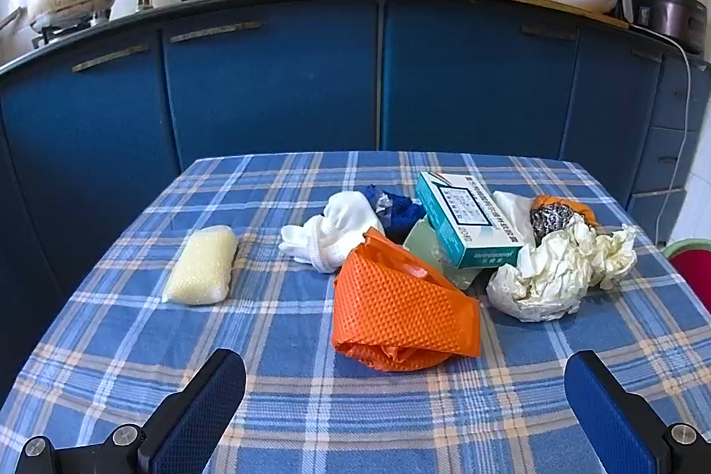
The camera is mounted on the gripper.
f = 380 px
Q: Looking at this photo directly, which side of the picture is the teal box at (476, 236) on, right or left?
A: Right.
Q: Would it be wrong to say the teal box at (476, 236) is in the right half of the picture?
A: No.
